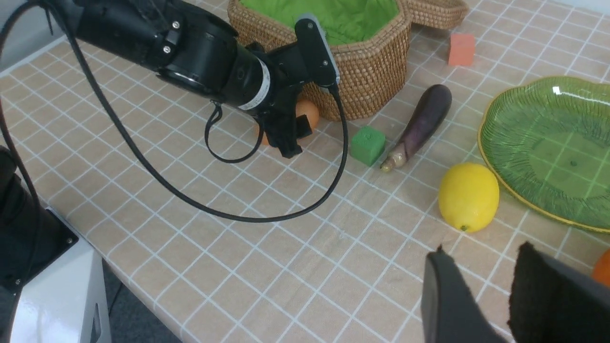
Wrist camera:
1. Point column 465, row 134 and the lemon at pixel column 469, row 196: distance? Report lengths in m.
Looks like 0.161 meters.
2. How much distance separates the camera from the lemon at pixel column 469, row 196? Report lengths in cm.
48.1 centimeters.
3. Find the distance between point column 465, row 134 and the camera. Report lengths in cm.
61.3 centimeters or so.
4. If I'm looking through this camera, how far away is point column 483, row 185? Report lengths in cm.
Point column 483, row 185 sits about 48.4 centimeters away.
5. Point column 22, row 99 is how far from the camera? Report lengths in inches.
The depth is 29.8 inches.
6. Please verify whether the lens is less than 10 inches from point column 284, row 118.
Nope
